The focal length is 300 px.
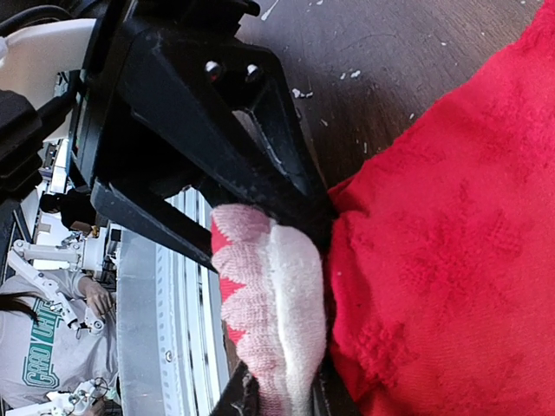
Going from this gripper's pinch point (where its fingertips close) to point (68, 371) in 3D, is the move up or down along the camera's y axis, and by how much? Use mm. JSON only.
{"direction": "down", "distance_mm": 477}

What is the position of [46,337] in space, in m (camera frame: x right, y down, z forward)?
(-0.764, 0.427, 0.681)

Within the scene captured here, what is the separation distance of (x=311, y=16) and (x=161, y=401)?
0.336 m

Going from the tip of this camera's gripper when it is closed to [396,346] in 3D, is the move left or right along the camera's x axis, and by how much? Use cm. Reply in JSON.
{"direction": "right", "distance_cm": 2.7}

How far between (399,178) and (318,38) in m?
0.093

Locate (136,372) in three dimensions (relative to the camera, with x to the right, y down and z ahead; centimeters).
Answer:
(-20.2, 23.2, 33.3)

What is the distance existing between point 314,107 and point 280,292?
0.083m

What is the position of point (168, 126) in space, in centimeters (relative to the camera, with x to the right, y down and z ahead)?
(-3.1, -2.2, 7.5)

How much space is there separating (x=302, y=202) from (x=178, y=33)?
0.060 metres

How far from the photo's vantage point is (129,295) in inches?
16.41

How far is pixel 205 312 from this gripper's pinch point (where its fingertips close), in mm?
99

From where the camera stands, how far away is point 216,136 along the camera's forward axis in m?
0.073

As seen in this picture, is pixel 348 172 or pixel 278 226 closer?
pixel 278 226

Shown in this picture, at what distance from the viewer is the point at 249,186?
3.13 inches

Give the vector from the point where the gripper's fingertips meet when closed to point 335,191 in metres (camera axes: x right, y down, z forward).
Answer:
(0.016, -0.060, 0.005)

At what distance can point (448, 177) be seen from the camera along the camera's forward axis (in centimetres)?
6.3

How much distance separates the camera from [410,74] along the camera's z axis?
83 millimetres

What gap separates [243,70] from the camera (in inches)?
3.71

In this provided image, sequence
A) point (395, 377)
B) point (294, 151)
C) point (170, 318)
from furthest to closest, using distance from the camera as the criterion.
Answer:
point (170, 318) → point (294, 151) → point (395, 377)

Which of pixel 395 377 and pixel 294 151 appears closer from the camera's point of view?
pixel 395 377

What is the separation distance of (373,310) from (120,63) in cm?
9.6

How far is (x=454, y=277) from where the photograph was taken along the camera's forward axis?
57 millimetres

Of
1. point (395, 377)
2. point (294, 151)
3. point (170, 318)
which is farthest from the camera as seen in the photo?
point (170, 318)

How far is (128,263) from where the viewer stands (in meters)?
0.453

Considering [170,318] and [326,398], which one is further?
[170,318]

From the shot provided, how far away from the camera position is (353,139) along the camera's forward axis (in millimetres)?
101
